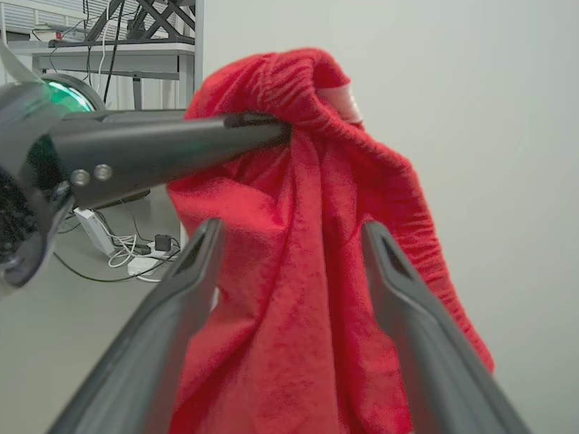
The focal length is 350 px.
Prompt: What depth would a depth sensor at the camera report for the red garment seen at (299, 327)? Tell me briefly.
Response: Approximately 11.1 centimeters.

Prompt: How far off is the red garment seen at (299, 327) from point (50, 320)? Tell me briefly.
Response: Around 114.7 centimeters, point to point.

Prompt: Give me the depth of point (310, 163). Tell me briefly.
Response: Roughly 11.9 centimeters from the viewpoint.

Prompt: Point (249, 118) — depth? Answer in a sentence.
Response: I'd say 11.6 centimeters.

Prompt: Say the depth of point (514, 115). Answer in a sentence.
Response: Point (514, 115) sits about 53.9 centimeters away.

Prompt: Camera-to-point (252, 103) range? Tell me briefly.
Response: Approximately 11.5 centimeters.

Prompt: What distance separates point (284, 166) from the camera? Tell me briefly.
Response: Estimated at 12.3 centimeters.

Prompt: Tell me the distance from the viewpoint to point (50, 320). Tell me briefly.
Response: Estimated at 99.1 centimeters.

